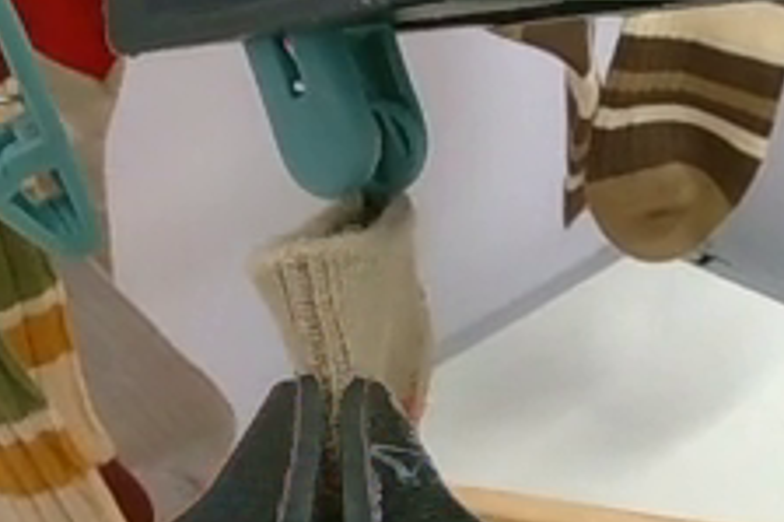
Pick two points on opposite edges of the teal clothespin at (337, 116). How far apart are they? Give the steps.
True span ≈ 2.0 cm
Edges: (273, 138), (416, 90)
Span in the image = √((416 - 273)² + (138 - 90)²) = 151 px
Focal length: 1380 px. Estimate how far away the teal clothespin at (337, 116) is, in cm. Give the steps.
Distance from the camera = focal length · true span / span in the image = 1380 · 2.0 / 151 = 18.3 cm
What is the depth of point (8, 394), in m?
0.385
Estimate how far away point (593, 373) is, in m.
0.746
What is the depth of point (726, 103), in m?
0.561
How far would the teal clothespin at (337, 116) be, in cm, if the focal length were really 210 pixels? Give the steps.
Distance from the camera = focal length · true span / span in the image = 210 · 2.0 / 151 = 2.8 cm
